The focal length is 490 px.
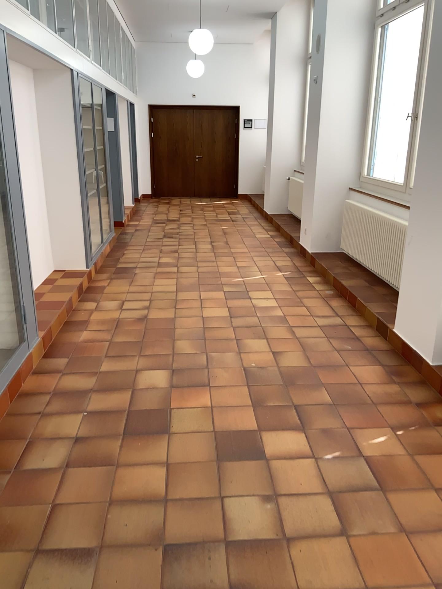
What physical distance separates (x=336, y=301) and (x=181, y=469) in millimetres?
2799

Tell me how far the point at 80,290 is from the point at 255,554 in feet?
11.4

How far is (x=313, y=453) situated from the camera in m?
2.53

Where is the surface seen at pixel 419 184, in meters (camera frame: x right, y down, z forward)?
(1.37, -0.72, 3.38)

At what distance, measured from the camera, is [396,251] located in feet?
14.3

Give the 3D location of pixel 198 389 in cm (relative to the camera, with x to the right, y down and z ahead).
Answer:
(-14, 64, 314)

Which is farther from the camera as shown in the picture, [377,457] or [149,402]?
[149,402]

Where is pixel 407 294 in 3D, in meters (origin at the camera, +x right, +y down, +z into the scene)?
(1.39, 0.05, 3.65)

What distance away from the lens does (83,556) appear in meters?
1.89

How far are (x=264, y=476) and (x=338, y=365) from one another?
4.38 ft

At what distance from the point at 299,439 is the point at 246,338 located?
1.36 metres

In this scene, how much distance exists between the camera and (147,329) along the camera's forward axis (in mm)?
4059

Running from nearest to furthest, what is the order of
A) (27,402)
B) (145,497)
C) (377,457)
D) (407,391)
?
(145,497)
(377,457)
(27,402)
(407,391)

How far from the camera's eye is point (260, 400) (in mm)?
3020

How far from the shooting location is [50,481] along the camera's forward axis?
2.31 m

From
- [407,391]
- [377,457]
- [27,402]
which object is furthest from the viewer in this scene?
[407,391]

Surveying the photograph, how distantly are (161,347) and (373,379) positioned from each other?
1.54m

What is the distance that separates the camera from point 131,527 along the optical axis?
2.04 metres

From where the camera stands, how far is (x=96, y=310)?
4414 mm

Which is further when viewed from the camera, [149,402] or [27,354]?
[27,354]

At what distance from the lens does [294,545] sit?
1.97 metres

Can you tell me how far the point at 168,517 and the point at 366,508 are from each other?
87 cm
